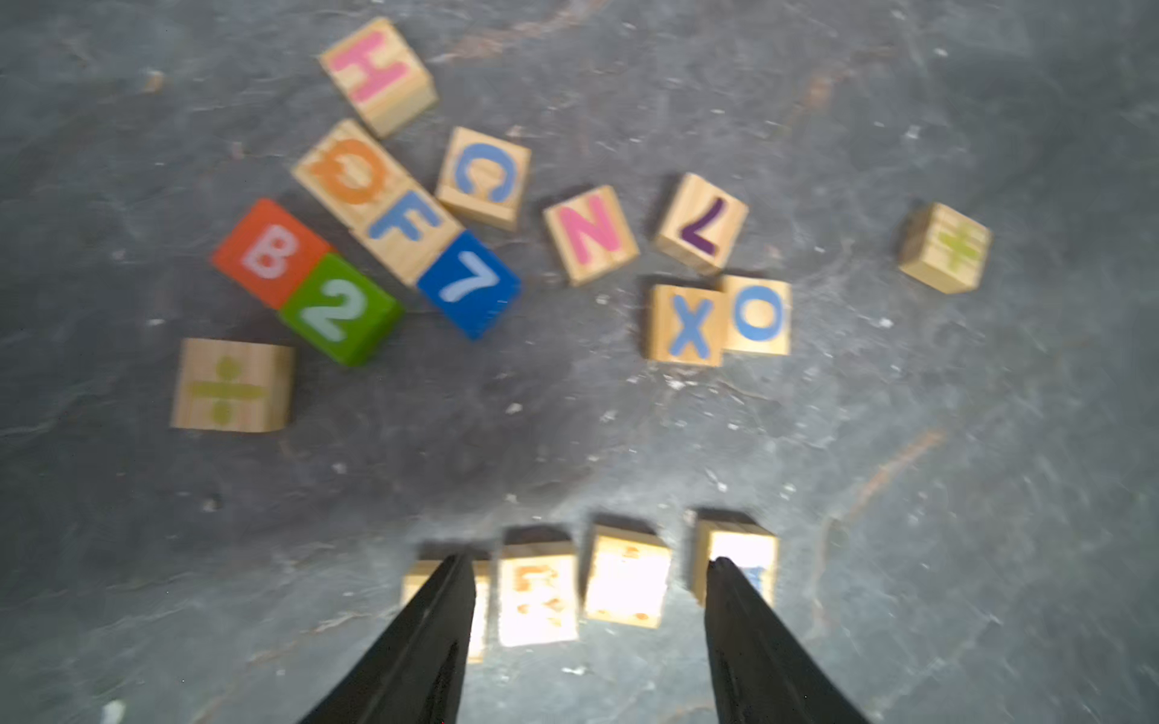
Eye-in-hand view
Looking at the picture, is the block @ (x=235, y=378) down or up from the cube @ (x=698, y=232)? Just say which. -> down
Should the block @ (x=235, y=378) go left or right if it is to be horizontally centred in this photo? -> right
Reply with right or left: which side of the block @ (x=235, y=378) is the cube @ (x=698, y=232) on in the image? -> right
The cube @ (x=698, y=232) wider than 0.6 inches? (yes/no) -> yes
